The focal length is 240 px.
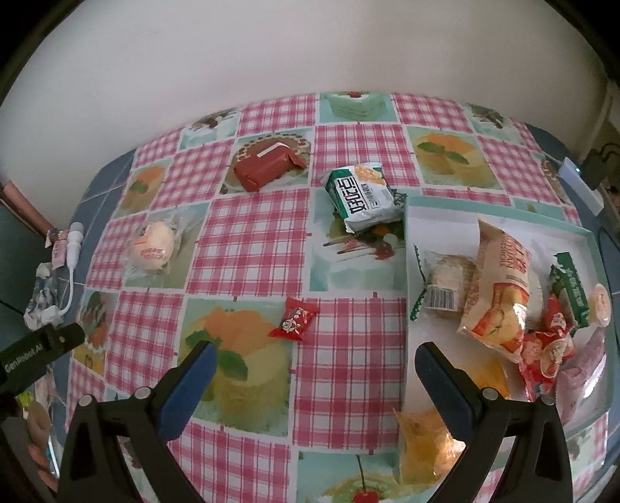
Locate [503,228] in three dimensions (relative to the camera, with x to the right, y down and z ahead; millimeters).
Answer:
(204, -48, 194)

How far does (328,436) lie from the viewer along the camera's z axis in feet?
0.49

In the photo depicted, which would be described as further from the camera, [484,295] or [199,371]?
[484,295]

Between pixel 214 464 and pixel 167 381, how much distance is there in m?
0.15

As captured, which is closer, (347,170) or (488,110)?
(347,170)

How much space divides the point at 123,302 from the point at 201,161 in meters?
0.23

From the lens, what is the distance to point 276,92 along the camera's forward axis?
0.34m

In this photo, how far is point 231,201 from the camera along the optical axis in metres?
0.26

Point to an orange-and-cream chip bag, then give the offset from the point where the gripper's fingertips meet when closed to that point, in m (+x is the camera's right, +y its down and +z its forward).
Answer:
(498, 294), offset (0.119, -0.022, -0.008)

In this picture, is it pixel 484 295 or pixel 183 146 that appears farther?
pixel 183 146

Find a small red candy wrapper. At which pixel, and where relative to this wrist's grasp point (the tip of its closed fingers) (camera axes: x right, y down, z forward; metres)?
[293,319], offset (-0.016, -0.001, 0.048)

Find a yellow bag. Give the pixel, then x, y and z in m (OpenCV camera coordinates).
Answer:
(426,445), at (0.065, 0.100, 0.099)

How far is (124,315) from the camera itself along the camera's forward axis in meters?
0.22

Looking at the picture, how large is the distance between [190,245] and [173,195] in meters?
0.11

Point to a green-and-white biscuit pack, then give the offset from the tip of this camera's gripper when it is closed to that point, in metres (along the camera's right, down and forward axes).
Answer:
(362,197), offset (0.043, -0.103, 0.074)

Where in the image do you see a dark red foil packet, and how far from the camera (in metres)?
(266,168), 0.246 metres

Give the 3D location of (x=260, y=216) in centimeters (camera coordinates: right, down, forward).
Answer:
(-5.7, -6.0, 24.7)

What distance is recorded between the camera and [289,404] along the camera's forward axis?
0.17 metres

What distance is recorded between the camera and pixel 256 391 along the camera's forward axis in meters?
0.17

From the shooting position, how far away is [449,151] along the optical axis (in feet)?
0.82

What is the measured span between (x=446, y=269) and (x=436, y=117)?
270 mm

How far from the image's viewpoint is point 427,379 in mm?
86

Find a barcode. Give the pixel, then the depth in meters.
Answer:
(441, 298), 0.159 meters
